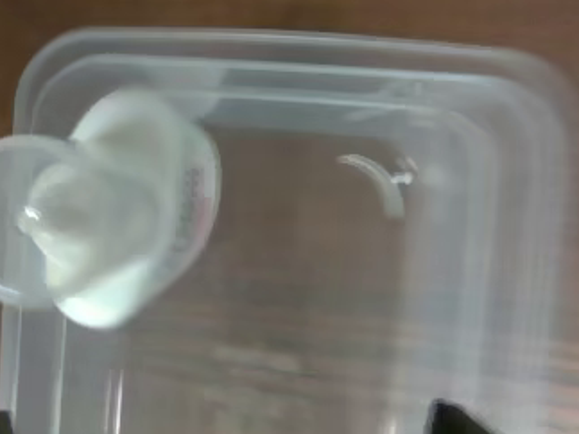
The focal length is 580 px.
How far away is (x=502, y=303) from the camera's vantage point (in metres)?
0.247

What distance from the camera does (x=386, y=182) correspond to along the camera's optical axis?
0.243m

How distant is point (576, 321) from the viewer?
9.79 inches

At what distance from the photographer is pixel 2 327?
0.238 m

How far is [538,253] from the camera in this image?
0.247 metres

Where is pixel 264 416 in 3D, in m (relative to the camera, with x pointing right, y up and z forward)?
(-0.011, -0.084, 0.245)

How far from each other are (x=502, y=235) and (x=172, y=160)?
0.511ft

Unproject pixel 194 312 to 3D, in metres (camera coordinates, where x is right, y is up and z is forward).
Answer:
(-0.041, -0.040, 0.242)

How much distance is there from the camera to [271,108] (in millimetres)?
240

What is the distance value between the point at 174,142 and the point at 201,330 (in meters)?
0.121

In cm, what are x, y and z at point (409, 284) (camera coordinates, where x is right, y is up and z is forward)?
(4.7, -2.7, 24.5)

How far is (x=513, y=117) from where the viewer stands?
0.801ft

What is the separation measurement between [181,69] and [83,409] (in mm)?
152

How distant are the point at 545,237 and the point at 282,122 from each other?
11.3cm

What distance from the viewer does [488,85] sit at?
24.3 centimetres

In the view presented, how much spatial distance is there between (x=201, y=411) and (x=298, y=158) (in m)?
0.114

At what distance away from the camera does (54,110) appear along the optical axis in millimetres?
235

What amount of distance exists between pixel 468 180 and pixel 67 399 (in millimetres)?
191
